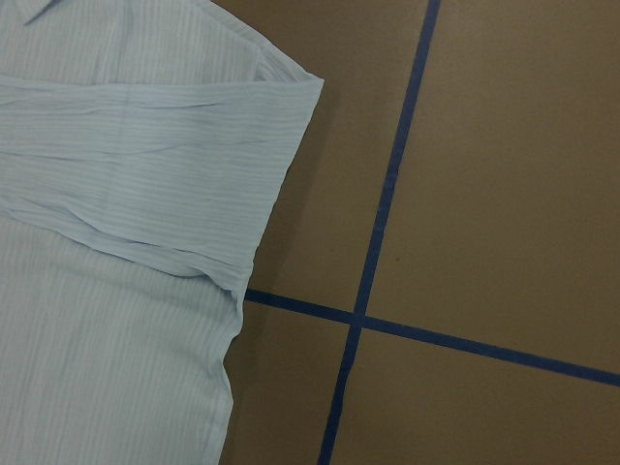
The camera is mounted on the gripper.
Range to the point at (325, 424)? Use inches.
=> 14.4 inches
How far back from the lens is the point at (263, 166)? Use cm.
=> 36.7 centimetres
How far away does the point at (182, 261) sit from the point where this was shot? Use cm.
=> 36.1 centimetres
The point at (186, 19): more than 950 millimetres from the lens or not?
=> no
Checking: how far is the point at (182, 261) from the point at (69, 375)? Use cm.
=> 13.8 centimetres
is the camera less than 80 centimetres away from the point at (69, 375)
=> yes
